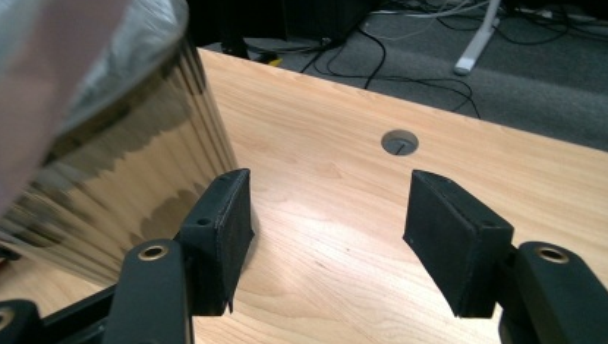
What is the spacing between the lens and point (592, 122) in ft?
3.97

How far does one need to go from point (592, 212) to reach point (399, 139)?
22.5cm

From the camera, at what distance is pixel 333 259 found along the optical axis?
354 mm

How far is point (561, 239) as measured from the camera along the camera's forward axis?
0.34 metres

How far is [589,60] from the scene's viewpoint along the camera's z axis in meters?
1.42

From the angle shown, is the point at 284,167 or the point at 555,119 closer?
the point at 284,167

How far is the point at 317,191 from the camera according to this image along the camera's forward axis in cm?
41.2

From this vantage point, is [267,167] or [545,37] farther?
[545,37]

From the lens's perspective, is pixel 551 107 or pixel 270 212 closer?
pixel 270 212

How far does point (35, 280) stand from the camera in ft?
1.28

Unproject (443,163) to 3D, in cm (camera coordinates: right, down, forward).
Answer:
(18.0, -1.1, 41.2)

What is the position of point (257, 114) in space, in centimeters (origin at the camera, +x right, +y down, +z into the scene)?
(-7.6, -9.3, 51.8)

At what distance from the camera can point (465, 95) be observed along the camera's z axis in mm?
1376

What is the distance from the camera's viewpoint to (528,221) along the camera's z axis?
1.147ft

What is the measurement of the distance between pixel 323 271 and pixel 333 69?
1426 millimetres

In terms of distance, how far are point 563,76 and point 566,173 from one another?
1348 mm

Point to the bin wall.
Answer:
(131, 186)

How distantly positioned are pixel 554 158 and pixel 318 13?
1.48 meters
